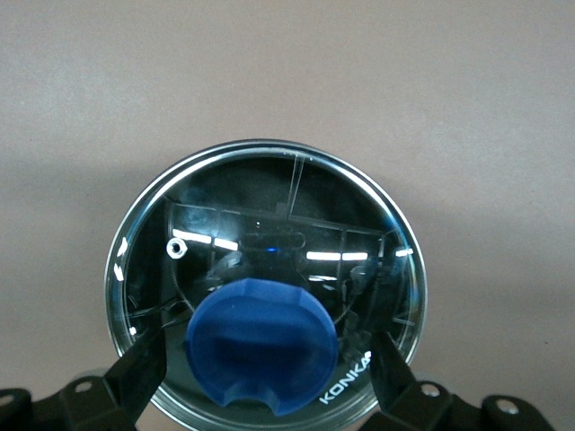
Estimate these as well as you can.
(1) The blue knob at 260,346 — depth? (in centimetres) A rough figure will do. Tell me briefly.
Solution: Maybe 14 cm.
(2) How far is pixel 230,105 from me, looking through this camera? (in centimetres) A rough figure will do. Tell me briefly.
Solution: About 25 cm.
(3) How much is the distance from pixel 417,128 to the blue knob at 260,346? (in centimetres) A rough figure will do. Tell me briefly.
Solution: Around 20 cm.
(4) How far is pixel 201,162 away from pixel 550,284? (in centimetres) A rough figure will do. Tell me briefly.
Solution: 28 cm
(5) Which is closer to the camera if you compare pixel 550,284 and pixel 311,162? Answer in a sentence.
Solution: The closer one is pixel 311,162.
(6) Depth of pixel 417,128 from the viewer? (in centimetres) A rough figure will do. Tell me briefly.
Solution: Depth: 26 cm.
